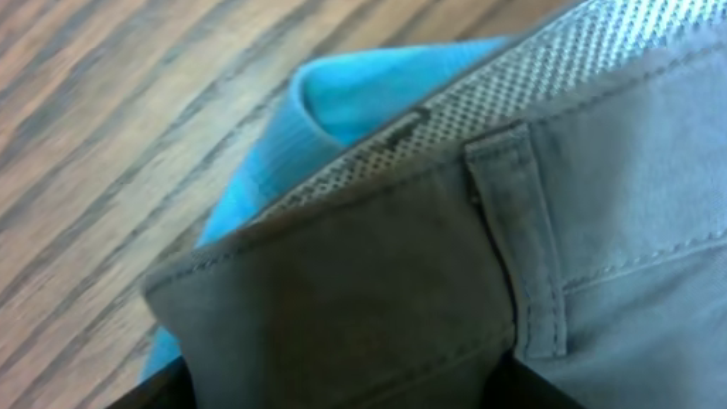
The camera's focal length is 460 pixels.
<question>How far back from the lens is point column 413, row 153? I need it in cm. A rough figure will do. Use a full sentence.</question>
<answer>The picture puts point column 413, row 153 at a depth of 8 centimeters.</answer>
<question>how much deeper in the frame is point column 115, row 84 than point column 453, row 92
I need it in cm. A rough figure will do. Use a full sentence.</question>
<answer>Point column 115, row 84 is farther from the camera than point column 453, row 92 by 2 centimeters.</answer>
<question>the depth at point column 572, row 128? I need it in cm. A rough figure will do. Use a full sentence.</question>
<answer>From the viewpoint of this photo, point column 572, row 128 is 8 centimeters away.</answer>
<question>Check: point column 359, row 188 nearer than 3 centimeters to camera?</question>
<answer>no</answer>
<question>what depth is point column 594, row 82 at
I need it in cm. A rough figure will do. Use a full sentence.</question>
<answer>Seen from the camera, point column 594, row 82 lies at a depth of 8 centimeters.</answer>
<question>Estimate depth: point column 460, row 177. I need it in cm. A rough figure will do. Use a full sentence.</question>
<answer>Point column 460, row 177 lies at roughly 8 centimeters from the camera.</answer>
<question>Could you tell me how far apart point column 115, row 84 and point column 413, row 153 really are? I need it in cm. A rough figure will do. Use a full sentence.</question>
<answer>The distance from point column 115, row 84 to point column 413, row 153 is 7 centimeters.</answer>
